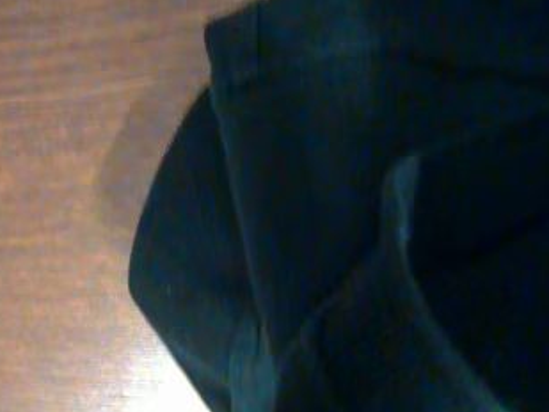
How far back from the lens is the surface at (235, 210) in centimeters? 19 centimeters
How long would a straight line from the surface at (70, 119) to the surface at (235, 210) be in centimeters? 7 centimeters
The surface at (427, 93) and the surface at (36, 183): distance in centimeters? 15 centimeters
